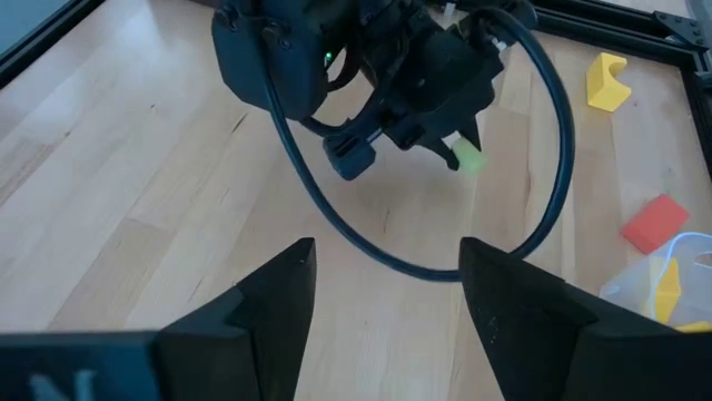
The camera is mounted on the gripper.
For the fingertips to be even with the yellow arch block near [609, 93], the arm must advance 326 millimeters.
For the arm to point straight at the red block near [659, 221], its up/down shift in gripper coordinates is 80 millimeters down.
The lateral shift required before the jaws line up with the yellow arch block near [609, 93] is 277 millimeters to the right.
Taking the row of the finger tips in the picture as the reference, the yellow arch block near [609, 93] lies above it.
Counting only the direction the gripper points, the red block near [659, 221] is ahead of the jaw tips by 209 millimeters.
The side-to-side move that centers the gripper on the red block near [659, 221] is 274 millimeters to the right.
